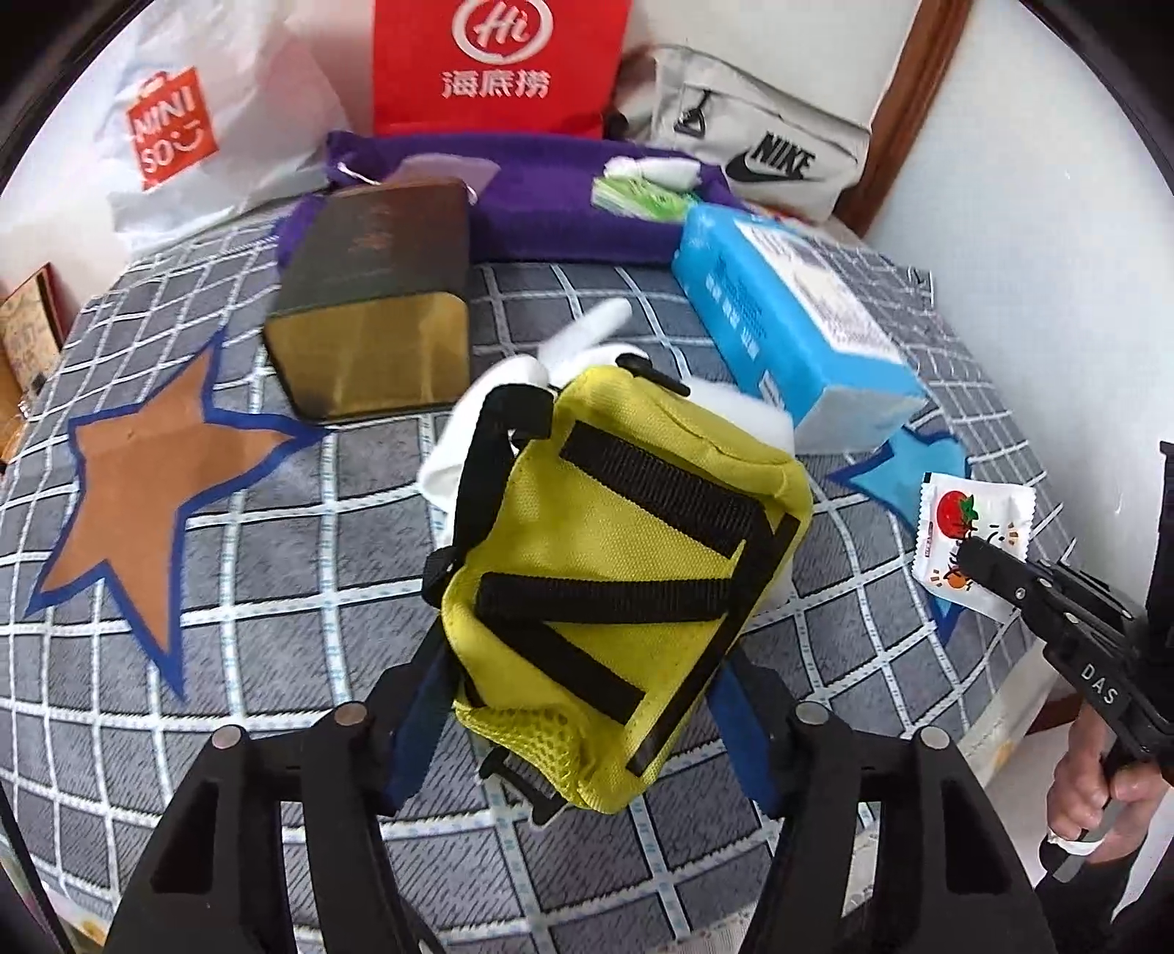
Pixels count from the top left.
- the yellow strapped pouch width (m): 0.07
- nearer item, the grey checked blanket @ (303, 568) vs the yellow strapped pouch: yellow strapped pouch
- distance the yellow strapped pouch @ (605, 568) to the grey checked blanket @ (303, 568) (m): 0.11
